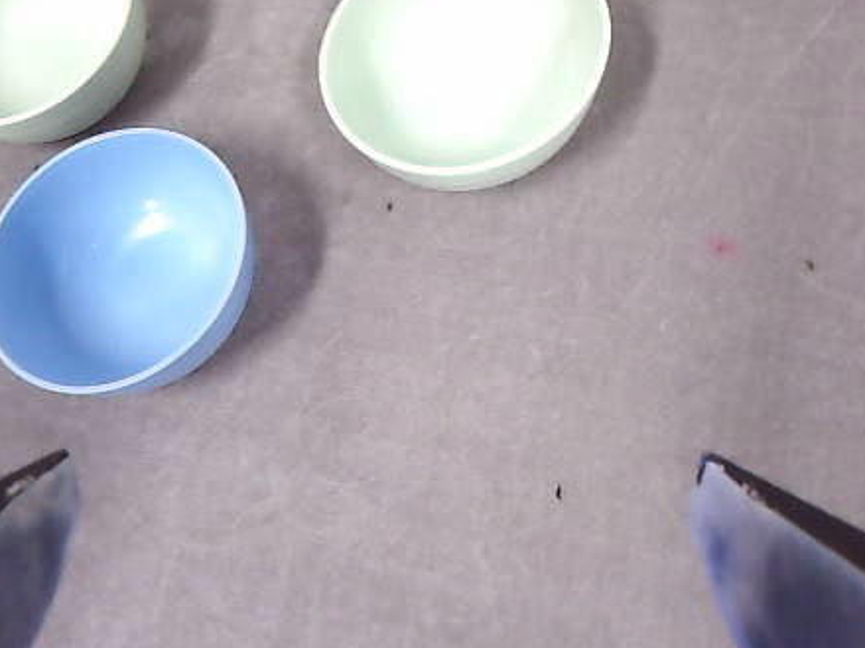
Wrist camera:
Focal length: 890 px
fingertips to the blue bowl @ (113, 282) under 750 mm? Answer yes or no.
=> Yes
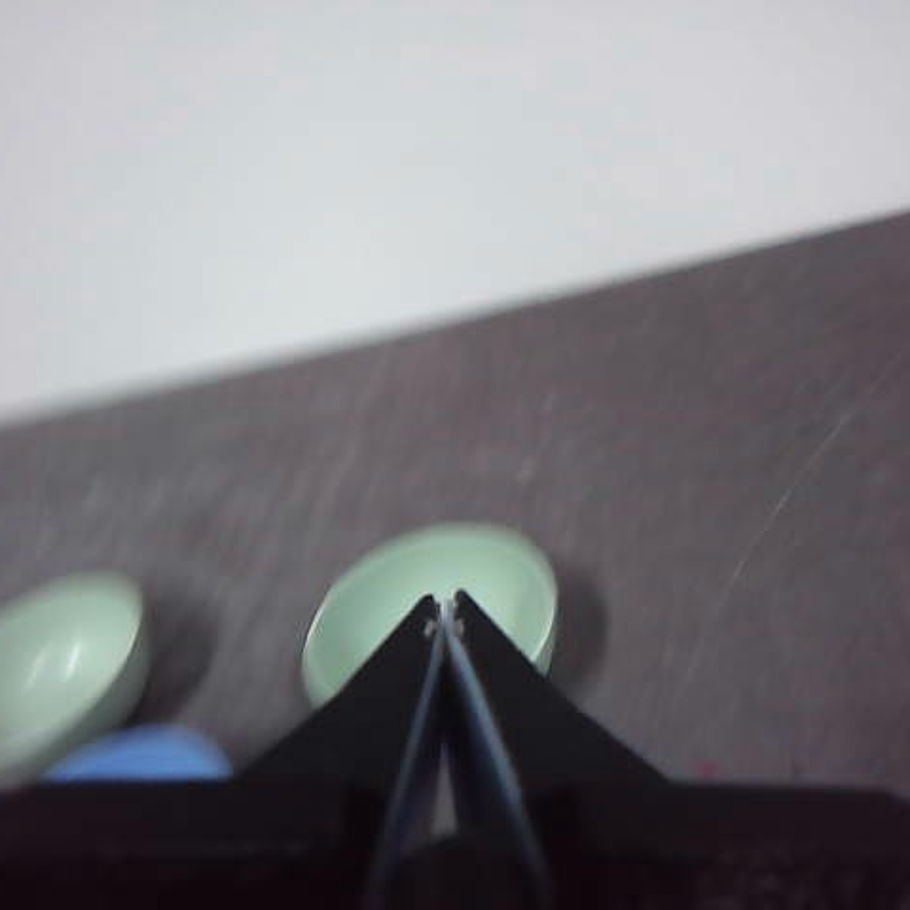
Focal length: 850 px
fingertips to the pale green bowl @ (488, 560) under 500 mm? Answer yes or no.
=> Yes
